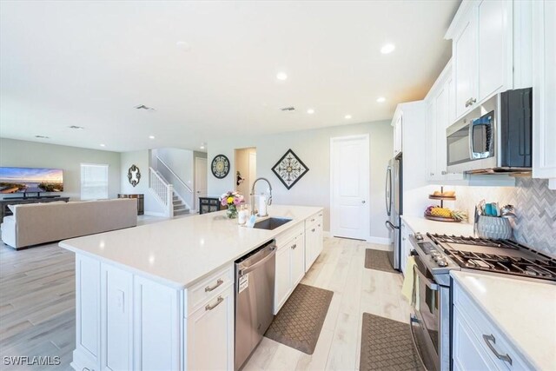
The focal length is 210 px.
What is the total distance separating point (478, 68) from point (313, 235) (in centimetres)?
233

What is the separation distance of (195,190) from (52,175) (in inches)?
171

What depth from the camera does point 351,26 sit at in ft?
5.59

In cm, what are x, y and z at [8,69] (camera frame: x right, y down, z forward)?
(-303, -130, 233)

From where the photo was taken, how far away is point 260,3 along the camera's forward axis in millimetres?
1481

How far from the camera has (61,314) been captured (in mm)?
2029

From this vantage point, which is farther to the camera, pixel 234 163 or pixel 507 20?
pixel 234 163

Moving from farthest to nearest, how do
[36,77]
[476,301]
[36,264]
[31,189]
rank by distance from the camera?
1. [31,189]
2. [36,264]
3. [36,77]
4. [476,301]

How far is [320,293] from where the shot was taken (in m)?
2.44

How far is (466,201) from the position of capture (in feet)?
8.09

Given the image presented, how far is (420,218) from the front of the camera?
2611 mm

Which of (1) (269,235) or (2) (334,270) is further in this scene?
(2) (334,270)

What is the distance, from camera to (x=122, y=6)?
151 cm

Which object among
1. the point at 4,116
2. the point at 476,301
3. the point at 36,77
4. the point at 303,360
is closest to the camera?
the point at 476,301

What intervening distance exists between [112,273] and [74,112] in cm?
413

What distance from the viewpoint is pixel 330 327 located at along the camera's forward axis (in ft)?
6.18

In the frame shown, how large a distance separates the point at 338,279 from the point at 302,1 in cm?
294

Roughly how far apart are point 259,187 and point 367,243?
9.88ft

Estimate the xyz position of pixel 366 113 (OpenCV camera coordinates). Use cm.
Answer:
(163, -134, 385)

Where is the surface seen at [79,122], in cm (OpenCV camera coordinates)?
(-420, -132, 439)

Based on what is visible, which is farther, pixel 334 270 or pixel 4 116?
pixel 4 116

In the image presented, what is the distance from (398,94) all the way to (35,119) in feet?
21.9

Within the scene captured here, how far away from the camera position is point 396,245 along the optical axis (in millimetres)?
2951
